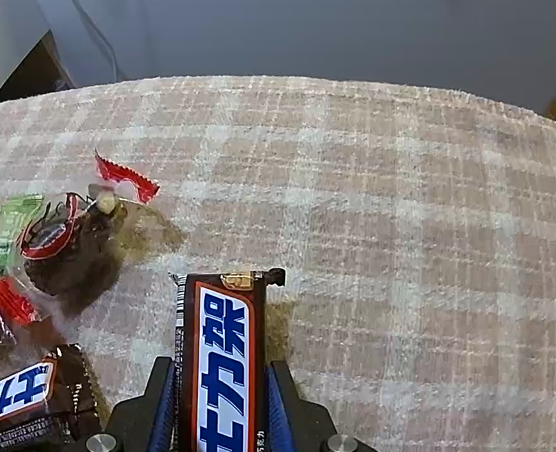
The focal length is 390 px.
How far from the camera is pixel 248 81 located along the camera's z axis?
0.705ft

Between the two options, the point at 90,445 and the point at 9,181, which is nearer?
the point at 90,445

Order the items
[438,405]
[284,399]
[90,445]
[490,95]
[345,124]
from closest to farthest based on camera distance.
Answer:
[90,445] → [284,399] → [438,405] → [345,124] → [490,95]

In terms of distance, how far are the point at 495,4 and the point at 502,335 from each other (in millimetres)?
574

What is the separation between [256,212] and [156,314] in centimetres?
5.9

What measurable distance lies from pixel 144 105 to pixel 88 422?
6.85 inches

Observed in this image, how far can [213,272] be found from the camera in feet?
0.498

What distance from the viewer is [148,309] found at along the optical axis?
0.145 meters

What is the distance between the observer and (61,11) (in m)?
0.572

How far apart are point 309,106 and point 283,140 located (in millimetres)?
28

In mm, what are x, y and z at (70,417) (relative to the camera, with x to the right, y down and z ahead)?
(-70, 66, 108)

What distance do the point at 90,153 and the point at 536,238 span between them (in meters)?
0.232

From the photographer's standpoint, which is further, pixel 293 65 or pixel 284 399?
pixel 293 65

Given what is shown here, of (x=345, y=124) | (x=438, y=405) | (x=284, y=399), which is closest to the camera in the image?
(x=284, y=399)

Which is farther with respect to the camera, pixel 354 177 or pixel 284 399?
pixel 354 177

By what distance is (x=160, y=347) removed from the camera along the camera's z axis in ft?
0.448

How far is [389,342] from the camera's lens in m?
0.132

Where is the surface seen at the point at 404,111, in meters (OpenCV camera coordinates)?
(0.068, -0.061, 0.192)

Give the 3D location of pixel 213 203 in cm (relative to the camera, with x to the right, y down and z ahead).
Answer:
(-2.8, -1.0, 16.9)

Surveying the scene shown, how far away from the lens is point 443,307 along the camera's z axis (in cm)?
13.7

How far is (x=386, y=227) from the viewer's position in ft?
0.515

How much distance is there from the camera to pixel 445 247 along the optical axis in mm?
150
